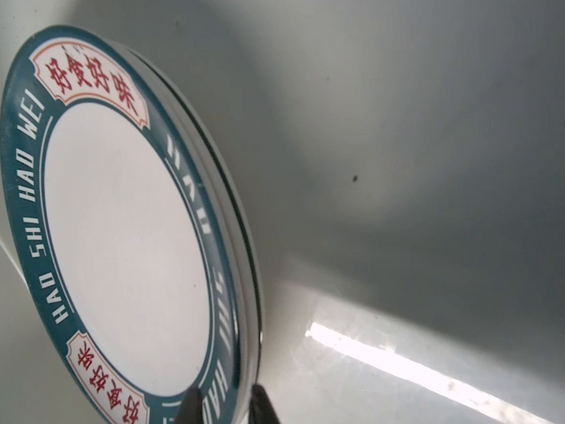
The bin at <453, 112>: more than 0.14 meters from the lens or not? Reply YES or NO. NO
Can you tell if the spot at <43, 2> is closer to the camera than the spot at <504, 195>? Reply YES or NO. NO
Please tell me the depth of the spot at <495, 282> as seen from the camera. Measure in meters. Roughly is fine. around 0.09 meters
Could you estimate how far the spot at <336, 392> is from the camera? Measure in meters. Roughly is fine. around 0.12 meters
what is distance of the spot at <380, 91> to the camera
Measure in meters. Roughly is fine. around 0.09 meters
